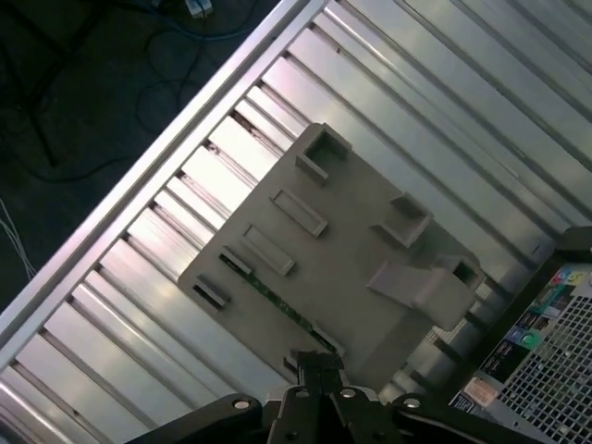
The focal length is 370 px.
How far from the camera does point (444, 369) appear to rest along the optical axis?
35.6cm

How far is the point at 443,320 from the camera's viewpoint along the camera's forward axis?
0.214 metres

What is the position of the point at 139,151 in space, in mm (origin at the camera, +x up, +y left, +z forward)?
(244, 498, 1170)

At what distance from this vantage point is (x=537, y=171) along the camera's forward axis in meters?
0.368

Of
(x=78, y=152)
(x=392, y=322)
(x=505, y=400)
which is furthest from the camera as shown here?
(x=78, y=152)

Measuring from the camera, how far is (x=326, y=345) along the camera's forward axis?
330mm

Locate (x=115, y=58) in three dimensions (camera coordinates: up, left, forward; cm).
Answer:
(54.6, 58.0, 117.5)

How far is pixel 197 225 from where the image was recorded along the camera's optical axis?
0.355 metres

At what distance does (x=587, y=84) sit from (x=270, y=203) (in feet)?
1.131

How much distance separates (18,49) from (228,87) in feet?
3.905

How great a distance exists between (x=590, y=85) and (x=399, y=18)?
207mm

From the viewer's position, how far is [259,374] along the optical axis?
1.150 ft

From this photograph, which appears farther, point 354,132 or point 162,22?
point 162,22

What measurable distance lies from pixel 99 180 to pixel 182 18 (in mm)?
595

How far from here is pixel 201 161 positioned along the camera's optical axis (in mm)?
357

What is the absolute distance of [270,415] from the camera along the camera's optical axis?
114 mm

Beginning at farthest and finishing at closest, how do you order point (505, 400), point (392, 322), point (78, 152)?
1. point (78, 152)
2. point (392, 322)
3. point (505, 400)

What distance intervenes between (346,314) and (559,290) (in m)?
0.191

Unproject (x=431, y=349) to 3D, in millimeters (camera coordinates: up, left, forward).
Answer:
(-119, -134, 357)

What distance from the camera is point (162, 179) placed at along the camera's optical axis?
35.5 cm

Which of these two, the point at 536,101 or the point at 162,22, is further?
the point at 162,22

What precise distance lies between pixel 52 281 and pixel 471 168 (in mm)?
424
